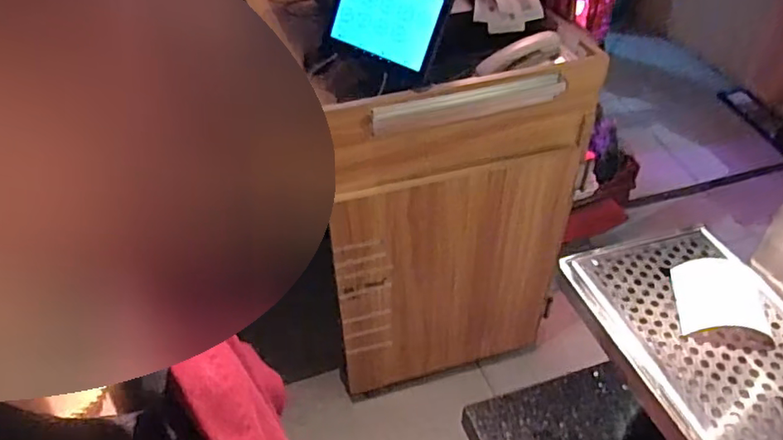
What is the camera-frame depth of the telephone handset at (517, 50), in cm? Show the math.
Edges: (476, 66), (561, 44)
Physical size parallel to the image plane ≈ 18.5 cm
Size in the image = √((561 − 476)² + (66 − 44)²) = 88 px
Focal length ≈ 590 px
Depth = focal length × physical size ÷ size in the image = 590 × 18.5 ÷ 88 = 124.0 cm
